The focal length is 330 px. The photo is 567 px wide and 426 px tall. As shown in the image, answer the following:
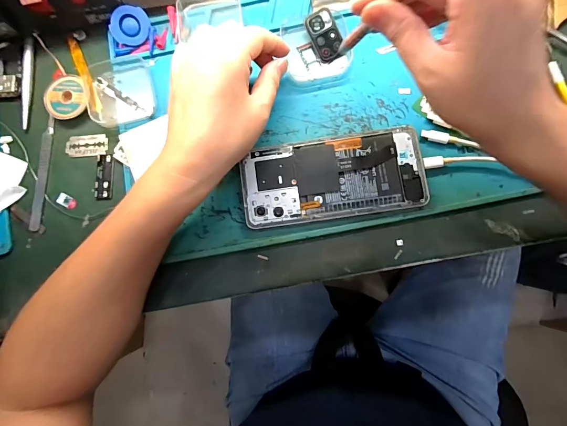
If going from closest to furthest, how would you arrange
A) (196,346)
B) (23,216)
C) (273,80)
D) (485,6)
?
(485,6), (273,80), (23,216), (196,346)

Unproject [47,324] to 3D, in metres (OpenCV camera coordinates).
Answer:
(-0.169, 0.079, 0.233)

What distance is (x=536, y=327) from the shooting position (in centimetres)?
96.5

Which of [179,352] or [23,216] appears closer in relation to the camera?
[23,216]

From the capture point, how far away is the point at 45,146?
1.065ft

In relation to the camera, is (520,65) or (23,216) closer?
(520,65)

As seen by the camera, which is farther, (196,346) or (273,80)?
(196,346)

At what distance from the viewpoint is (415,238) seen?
288mm

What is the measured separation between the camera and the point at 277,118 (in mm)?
312

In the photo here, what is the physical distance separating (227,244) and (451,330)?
1.326 feet

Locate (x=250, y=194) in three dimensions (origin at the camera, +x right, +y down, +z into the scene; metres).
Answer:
(-0.030, -0.016, 0.295)

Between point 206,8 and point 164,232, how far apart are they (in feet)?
0.779

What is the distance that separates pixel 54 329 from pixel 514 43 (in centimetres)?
33.8

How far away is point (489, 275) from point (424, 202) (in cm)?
32.9

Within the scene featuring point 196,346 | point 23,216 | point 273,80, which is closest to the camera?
point 273,80

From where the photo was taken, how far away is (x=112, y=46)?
1.080 ft

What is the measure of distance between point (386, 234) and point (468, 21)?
170 mm

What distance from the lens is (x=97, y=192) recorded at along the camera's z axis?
313 mm

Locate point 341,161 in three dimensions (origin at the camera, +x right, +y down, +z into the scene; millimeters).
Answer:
(52, -46, 292)

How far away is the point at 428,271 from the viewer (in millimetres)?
557

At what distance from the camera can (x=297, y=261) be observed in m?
0.292

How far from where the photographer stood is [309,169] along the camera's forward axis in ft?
0.966

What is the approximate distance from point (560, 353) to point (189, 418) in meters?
1.114
